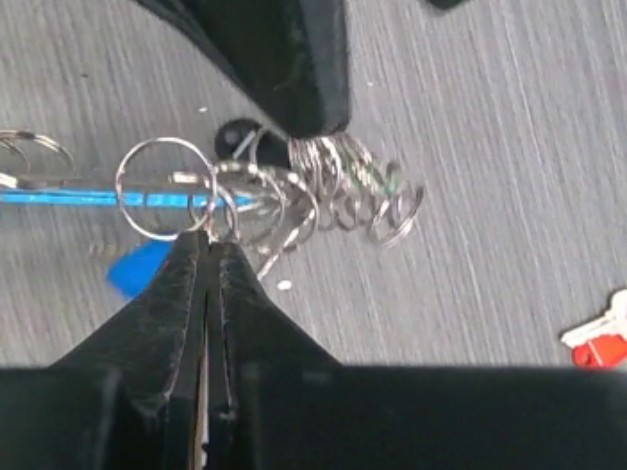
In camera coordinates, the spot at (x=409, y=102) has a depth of 0.317 m.
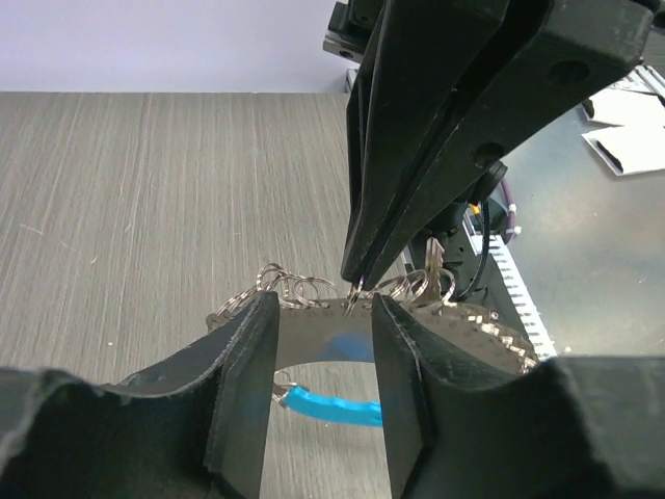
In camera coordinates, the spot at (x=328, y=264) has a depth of 0.431 m.
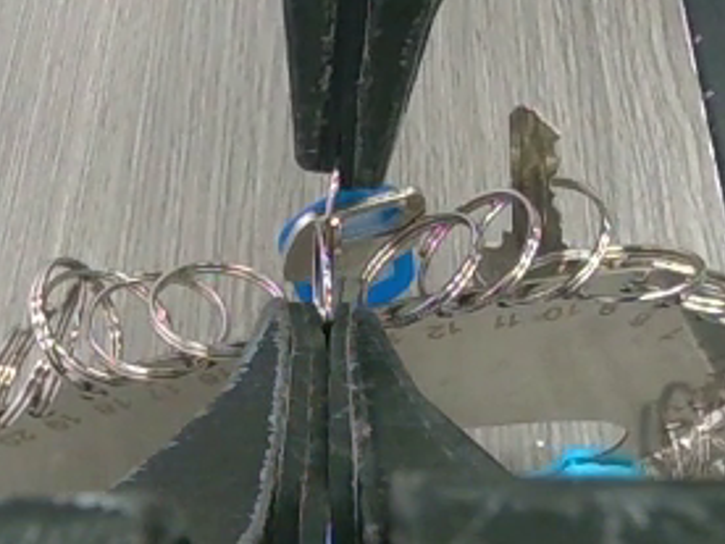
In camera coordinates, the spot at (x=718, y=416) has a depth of 0.185 m.
